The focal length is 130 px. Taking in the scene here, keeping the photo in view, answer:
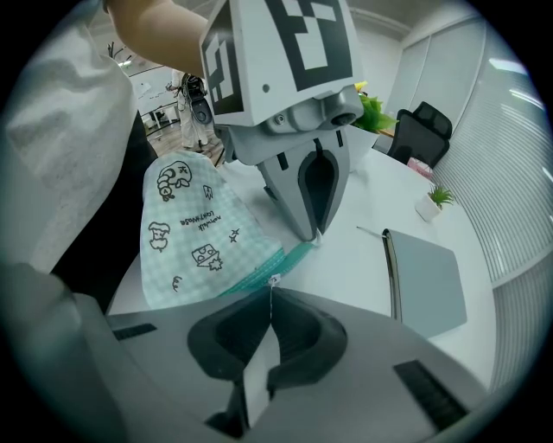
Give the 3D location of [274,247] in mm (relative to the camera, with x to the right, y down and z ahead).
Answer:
(0, 25, 126)

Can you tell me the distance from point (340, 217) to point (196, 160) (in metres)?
0.20

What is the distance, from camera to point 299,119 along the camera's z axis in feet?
0.23

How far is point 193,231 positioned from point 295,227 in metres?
0.10

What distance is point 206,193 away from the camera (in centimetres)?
13.5

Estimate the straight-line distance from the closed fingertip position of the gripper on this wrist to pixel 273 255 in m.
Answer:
0.03

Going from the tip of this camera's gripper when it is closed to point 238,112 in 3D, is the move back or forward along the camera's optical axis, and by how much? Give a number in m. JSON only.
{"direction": "back", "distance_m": 0.059}

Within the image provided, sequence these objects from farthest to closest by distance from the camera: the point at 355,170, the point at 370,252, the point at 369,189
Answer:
the point at 355,170
the point at 369,189
the point at 370,252

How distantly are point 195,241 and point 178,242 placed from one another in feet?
0.06

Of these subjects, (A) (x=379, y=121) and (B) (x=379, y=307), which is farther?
(A) (x=379, y=121)

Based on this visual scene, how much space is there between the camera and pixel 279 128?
0.07 meters

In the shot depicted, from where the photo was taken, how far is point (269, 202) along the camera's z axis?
0.19 m

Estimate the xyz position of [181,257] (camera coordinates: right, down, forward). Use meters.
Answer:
(-0.076, 0.030, 0.093)

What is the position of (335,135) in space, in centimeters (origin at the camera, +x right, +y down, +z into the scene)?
(5.7, -8.0, 10.2)

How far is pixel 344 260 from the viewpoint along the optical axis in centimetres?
14.1

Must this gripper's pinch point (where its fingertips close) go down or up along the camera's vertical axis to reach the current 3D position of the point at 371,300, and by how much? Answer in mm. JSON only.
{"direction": "down", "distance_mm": 35}

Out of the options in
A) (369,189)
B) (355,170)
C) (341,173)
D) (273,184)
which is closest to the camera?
(273,184)

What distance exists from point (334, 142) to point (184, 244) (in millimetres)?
162

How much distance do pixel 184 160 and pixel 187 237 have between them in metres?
0.08

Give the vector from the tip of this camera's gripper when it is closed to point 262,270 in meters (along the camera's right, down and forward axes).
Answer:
(-0.004, -0.009, 0.007)

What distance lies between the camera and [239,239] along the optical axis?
0.13m

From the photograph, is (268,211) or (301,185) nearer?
(301,185)

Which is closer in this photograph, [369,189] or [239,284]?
[239,284]

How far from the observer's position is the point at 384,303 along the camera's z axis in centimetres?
10.9

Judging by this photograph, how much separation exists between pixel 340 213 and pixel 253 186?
0.462 feet

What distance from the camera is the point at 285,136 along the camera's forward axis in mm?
82

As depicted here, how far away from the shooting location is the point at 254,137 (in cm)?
7.5
